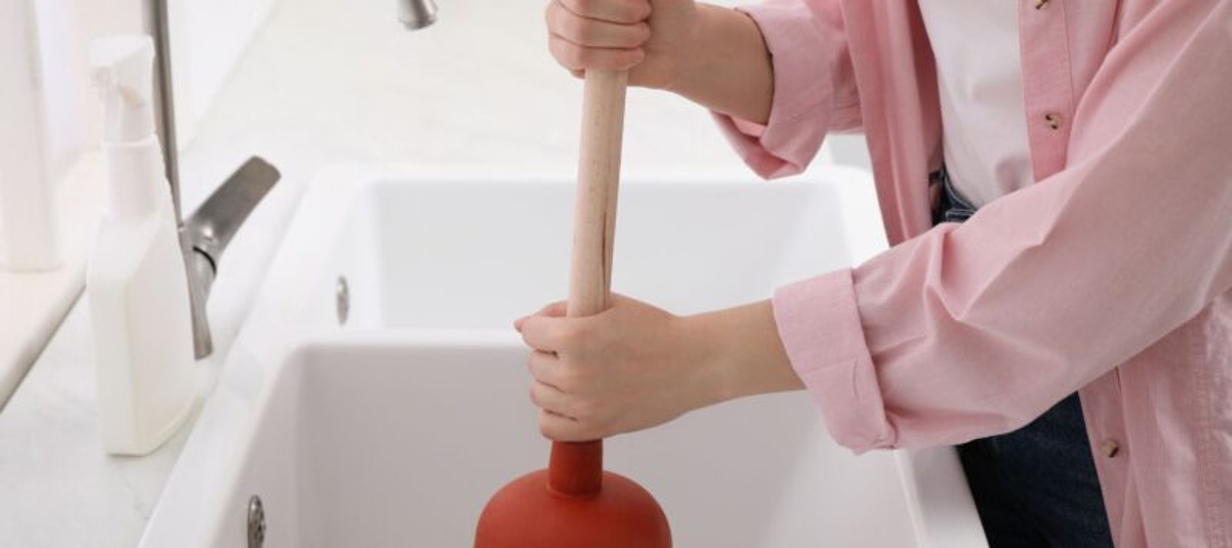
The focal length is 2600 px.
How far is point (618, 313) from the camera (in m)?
1.65
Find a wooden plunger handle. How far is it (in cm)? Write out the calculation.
Position in the image: (592, 250)
Opposite edges: (573, 493), (607, 71)
Span in the image = √((607 − 573)² + (493 − 71)²) = 423 px
Real span ≈ 26.2 cm
Depth = focal length × real span / span in the image = 2600 × 26.2 / 423 = 161.0 cm
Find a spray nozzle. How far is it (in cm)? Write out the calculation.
Position in the image: (125, 85)
Opposite edges: (120, 37), (130, 140)
Span in the image = √((130 − 120)² + (140 − 37)²) = 103 px
Real span ≈ 6.7 cm
Depth = focal length × real span / span in the image = 2600 × 6.7 / 103 = 169.1 cm
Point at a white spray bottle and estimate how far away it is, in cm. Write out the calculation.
Position in the image: (136, 265)
Opposite edges: (127, 37), (145, 453)
Span in the image = √((145 − 127)² + (453 − 37)²) = 416 px
Real span ≈ 27.2 cm
Depth = focal length × real span / span in the image = 2600 × 27.2 / 416 = 170.0 cm
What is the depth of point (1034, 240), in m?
1.57
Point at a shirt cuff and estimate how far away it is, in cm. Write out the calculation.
Position in the image: (833, 357)
Opposite edges: (804, 280), (869, 448)
Span in the image = √((869 − 804)² + (448 − 280)²) = 180 px
Real span ≈ 11.4 cm
Depth = focal length × real span / span in the image = 2600 × 11.4 / 180 = 164.7 cm
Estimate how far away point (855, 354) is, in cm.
164.4
